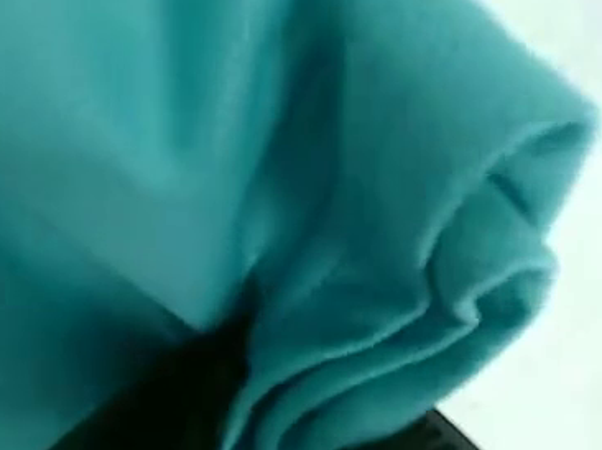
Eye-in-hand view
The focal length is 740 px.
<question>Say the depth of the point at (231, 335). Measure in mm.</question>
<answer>115</answer>
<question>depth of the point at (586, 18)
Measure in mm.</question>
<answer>94</answer>
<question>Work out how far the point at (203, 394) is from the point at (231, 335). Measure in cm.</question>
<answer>1.0</answer>
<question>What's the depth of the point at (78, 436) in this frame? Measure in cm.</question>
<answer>10.0</answer>
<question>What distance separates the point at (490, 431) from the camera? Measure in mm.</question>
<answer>128</answer>
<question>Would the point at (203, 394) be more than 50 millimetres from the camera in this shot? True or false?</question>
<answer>true</answer>
